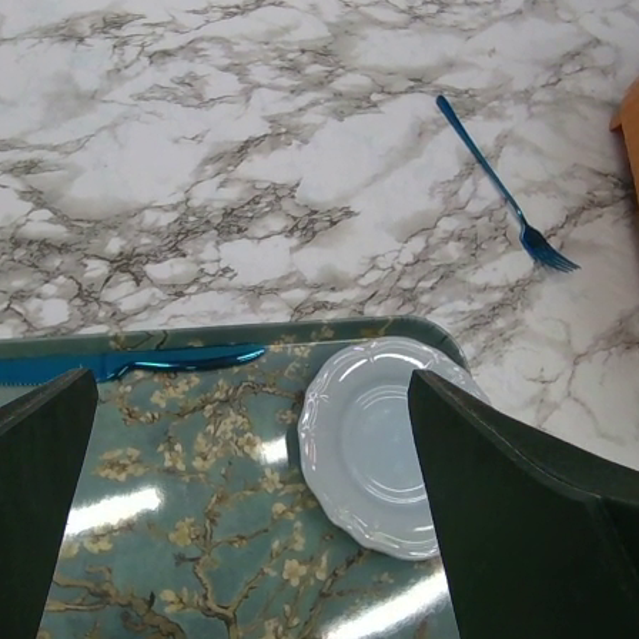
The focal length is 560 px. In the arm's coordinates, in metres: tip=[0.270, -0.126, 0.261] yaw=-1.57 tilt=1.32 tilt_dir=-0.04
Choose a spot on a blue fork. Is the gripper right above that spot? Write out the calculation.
Blue fork: at (532, 240)
Where the gripper would land: (202, 496)
Offset right in the image ≈ 0.281 m
Offset up in the image ≈ 0.225 m
Image right, in the arm's axes = (cos(yaw), sin(yaw)) = (cos(-1.57), sin(-1.57)) = (0.001, -1.000)
Image up, in the arm's axes = (-sin(yaw), cos(yaw)) = (1.000, 0.001)
Move = offset right · image right + offset up · image up = 0.281 · (0.001, -1.000) + 0.225 · (1.000, 0.001) = (0.225, -0.281) m
New position = tip + move = (0.270, -0.126) + (0.225, -0.281) = (0.495, -0.407) m
Length of the move = √(0.225² + (-0.281)²) = 0.360 m
Lined up (within 0.02 m)? 0.360 ≥ 0.02, so no
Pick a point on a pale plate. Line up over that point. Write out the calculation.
Pale plate: at (358, 455)
Where the gripper would land: (202, 496)
Offset right in the image ≈ 0.104 m
Offset up in the image ≈ 0.028 m
Image right, in the arm's axes = (cos(yaw), sin(yaw)) = (cos(-1.57), sin(-1.57)) = (0.001, -1.000)
Image up, in the arm's axes = (-sin(yaw), cos(yaw)) = (1.000, 0.001)
Move = offset right · image right + offset up · image up = 0.104 · (0.001, -1.000) + 0.028 · (1.000, 0.001) = (0.028, -0.104) m
New position = tip + move = (0.270, -0.126) + (0.028, -0.104) = (0.298, -0.230) m
Length of the move = √(0.028² + (-0.104)²) = 0.108 m
Lined up already (within 0.02 m)? 0.108 ≥ 0.02, so no
